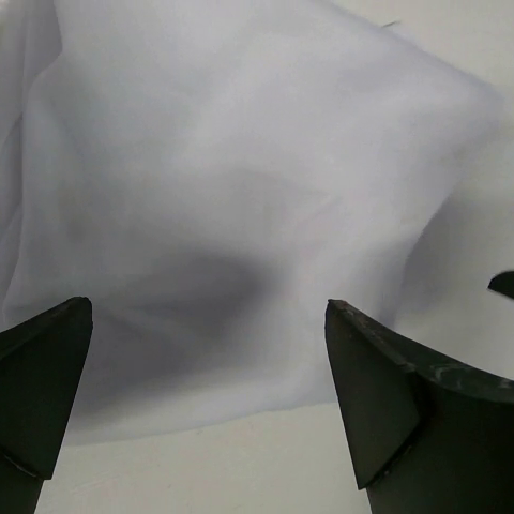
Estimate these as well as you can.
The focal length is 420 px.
Determine if the end effector, advanced 0.1 metres along its pointing direction, would still be short of the folded white cloth t-shirt located at (229,161).

no

Give the lateral move that would center the gripper on the folded white cloth t-shirt located at (229,161). Use a full sentence.

The sideways correction needed to align the end effector with the folded white cloth t-shirt located at (229,161) is 0.009 metres right.

